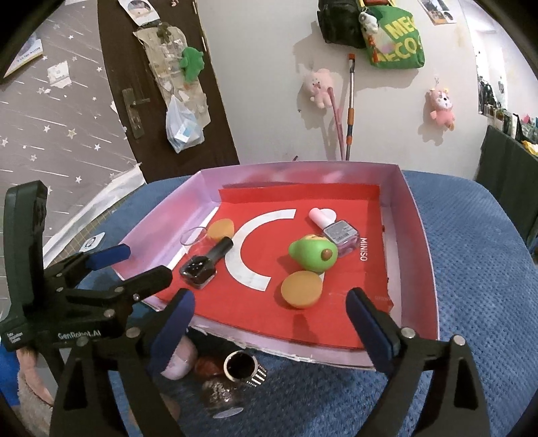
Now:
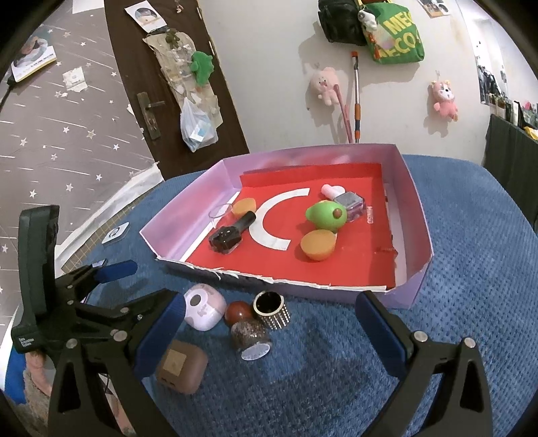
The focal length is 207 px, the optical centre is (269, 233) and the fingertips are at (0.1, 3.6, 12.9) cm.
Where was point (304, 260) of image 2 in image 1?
[285, 306]
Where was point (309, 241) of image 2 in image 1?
[292, 285]
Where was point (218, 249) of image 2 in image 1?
[189, 282]
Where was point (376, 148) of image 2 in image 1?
[375, 167]
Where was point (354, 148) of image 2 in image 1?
[349, 165]
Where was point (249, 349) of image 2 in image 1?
[220, 412]
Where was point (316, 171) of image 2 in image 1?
[305, 189]
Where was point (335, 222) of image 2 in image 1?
[323, 264]
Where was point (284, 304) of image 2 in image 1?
[258, 368]
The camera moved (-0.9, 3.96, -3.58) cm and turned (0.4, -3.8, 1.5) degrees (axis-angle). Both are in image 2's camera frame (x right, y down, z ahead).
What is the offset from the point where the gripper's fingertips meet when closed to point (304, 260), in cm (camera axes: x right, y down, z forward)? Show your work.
Match in image 1: (285, 306)
Lens distortion: small
Without the rotation = (285, 306) rotated by (-0.4, 3.8, -1.5) degrees = (301, 308)
Shift in y = 308 - 260 = 48 px
Pixels from centre = 308 - 233 = 75 px
Depth = (focal length × move down - pixels from centre × move ahead) / shift = (207 × 3.96 - 75 × (-3.58)) / 48 = (819.72 - (-268.5)) / 48 = 1088.22 / 48 = 22.7 cm
Right of the camera = (x - centre x) × depth / focal length = (304 - 269) × 22.7 / 207 = 3.8 cm
Down from the camera = (y - centre y) × depth / focal length = (260 - 233) × 22.7 / 207 = 3.0 cm
From the fingertips = (right, down, depth) - fingertips = (3.8, 3.0, 22.7) - (0.1, 3.6, 12.9) = (3.7, -0.6, 9.8) cm
Between the fingers? no
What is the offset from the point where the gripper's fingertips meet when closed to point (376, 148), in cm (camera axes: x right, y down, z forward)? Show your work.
Match in image 1: (375, 167)
Lens distortion: too large to triangulate
Depth ≈ 25.6 cm
Right of the camera ≈ 15.7 cm
Down from the camera ≈ -12.6 cm
From the fingertips = (right, down, depth) - fingertips = (15.7, -12.6, 25.6) - (0.1, 3.6, 12.9) = (15.6, -16.2, 12.7) cm
Between the fingers? no
